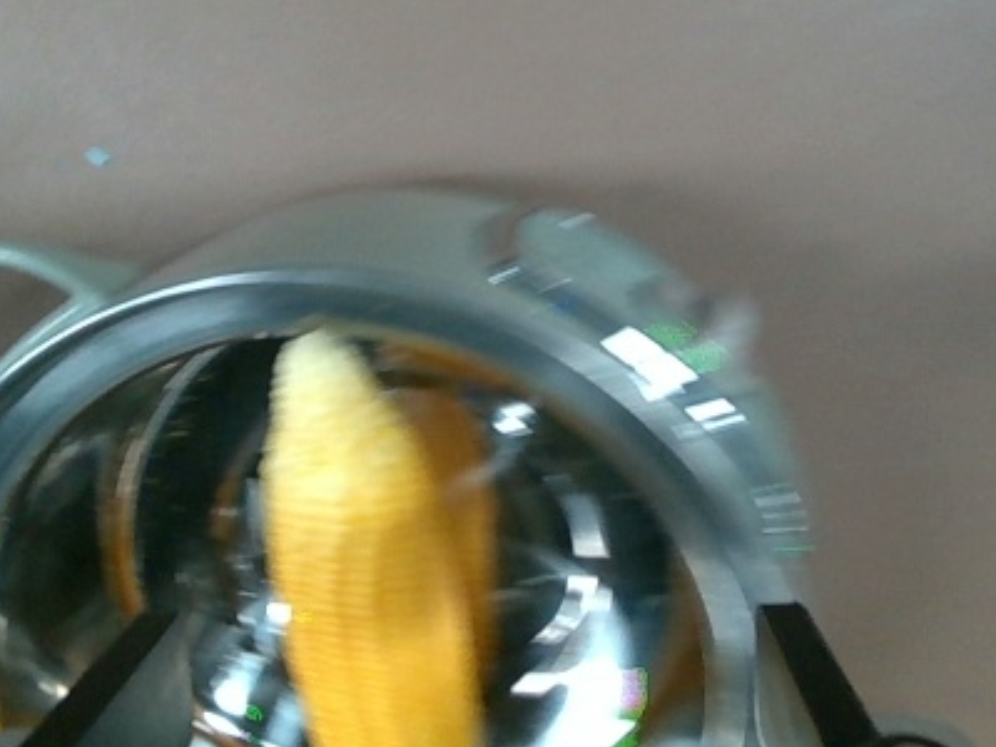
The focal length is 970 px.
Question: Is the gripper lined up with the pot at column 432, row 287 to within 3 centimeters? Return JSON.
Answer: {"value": false}

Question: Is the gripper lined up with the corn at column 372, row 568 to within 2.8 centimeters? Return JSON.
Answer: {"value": false}

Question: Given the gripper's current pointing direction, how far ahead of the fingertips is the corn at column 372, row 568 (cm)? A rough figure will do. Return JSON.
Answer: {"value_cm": 8}

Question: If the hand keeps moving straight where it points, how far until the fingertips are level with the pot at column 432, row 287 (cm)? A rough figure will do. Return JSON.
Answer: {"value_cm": 6}

